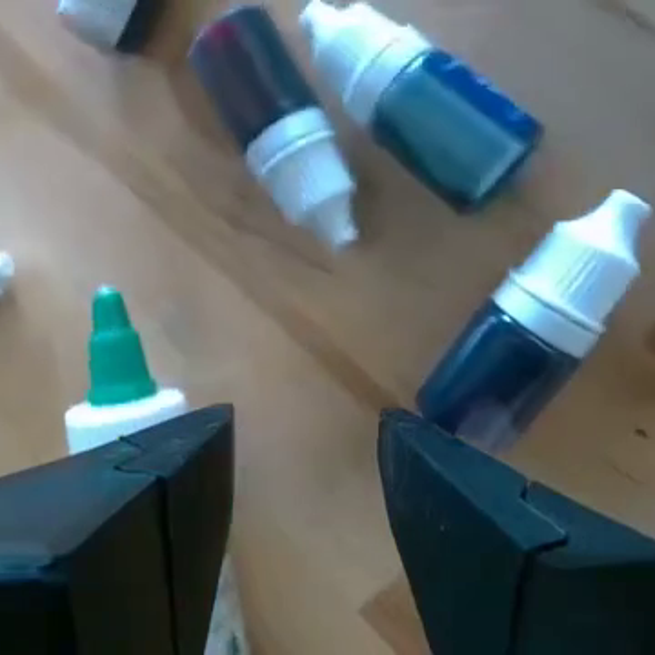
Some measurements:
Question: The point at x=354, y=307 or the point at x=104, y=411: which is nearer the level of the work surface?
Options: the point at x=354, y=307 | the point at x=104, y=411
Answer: the point at x=354, y=307

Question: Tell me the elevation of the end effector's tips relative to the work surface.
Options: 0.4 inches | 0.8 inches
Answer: 0.8 inches

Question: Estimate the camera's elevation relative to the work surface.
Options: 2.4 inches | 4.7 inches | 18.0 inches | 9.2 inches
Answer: 4.7 inches

